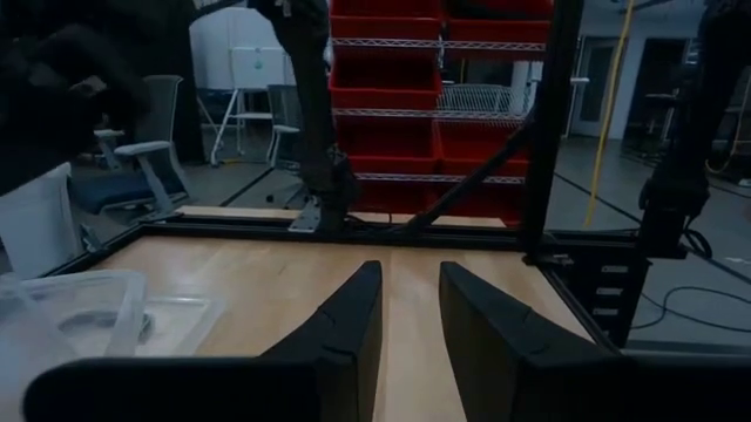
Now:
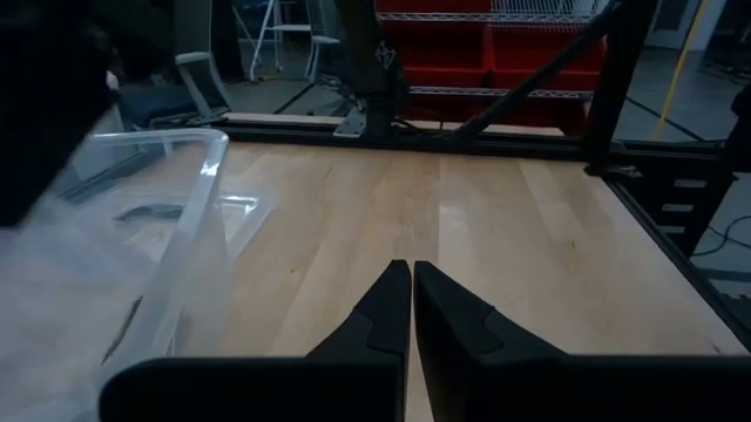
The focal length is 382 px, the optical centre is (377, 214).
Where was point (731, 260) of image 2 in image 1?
[672, 330]
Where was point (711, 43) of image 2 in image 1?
[626, 133]
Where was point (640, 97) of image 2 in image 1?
[576, 178]
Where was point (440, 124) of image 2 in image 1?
[389, 218]
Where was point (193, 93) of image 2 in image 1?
[150, 180]
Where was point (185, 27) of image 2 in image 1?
[148, 117]
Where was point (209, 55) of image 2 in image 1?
[170, 144]
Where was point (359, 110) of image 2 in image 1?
[314, 204]
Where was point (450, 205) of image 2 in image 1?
[400, 299]
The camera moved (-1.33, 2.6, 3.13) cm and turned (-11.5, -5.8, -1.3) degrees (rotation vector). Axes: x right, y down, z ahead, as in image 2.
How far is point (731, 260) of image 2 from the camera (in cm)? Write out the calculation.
Same point in image 1: (672, 330)
Lens distortion: small
With the camera's turn undone = (672, 330) rotated by (11.5, 5.8, 1.3) degrees = (722, 264)
Shift in x = 722 - 731 = -9 px, too small to triangulate
Depth by eye ≈ 165.5 cm
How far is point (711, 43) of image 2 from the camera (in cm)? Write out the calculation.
Same point in image 1: (626, 133)
Lens distortion: small
With the camera's turn undone = (626, 133) rotated by (11.5, 5.8, 1.3) degrees = (708, 45)
Shift in x = 708 - 711 = -3 px, too small to triangulate
Depth by eye ≈ 467.8 cm
